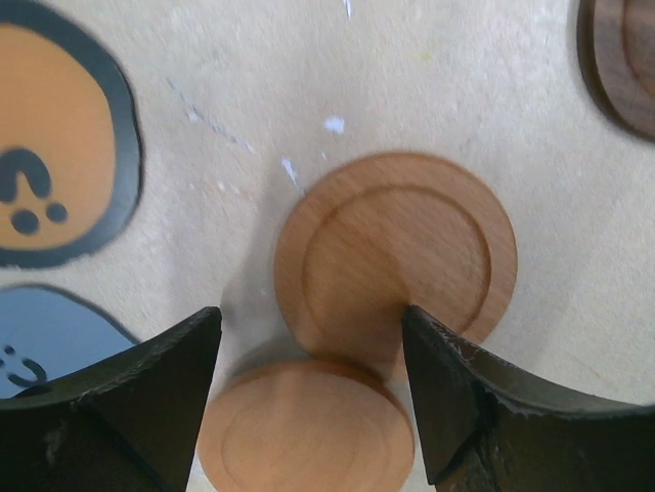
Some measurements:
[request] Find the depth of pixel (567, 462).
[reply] 53 millimetres
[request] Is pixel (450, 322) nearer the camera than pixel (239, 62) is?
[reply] nope
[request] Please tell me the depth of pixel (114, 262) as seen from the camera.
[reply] 149 millimetres
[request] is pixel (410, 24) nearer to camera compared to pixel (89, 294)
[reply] yep
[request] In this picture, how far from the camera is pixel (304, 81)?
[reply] 133 millimetres
